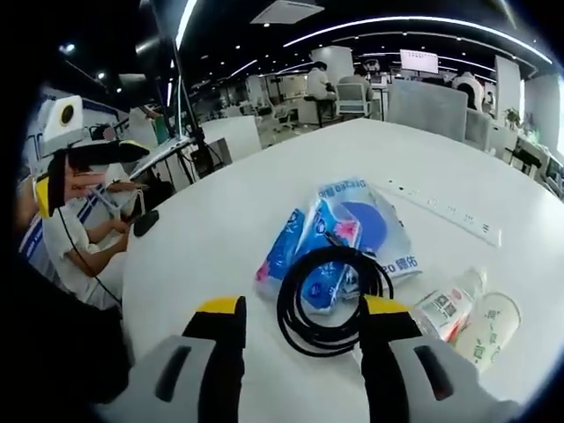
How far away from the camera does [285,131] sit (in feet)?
12.236

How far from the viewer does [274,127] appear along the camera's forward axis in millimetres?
3965

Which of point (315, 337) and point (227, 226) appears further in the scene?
point (227, 226)

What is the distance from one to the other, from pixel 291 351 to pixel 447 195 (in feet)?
1.315

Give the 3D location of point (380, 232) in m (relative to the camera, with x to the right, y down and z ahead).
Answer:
(0.115, 0.025, 0.248)

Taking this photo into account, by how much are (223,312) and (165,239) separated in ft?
1.212

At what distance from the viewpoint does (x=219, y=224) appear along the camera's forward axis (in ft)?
1.145

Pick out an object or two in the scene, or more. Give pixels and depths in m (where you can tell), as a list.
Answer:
- round black cable coil (333, 300)
- blue packet (352, 231): 0.239 m

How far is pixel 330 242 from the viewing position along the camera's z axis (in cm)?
22.8

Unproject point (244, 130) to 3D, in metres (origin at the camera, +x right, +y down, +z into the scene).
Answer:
(-0.584, -0.892, 1.792)

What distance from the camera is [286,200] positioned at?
37.5 cm

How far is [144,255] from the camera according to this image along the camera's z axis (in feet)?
1.008

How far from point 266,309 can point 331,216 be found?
5.90 inches

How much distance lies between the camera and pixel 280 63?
14.515 ft

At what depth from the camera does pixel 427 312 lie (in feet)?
0.381

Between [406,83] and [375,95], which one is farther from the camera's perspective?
[375,95]

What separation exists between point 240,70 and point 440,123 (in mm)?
5920

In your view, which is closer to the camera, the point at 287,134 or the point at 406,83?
the point at 406,83
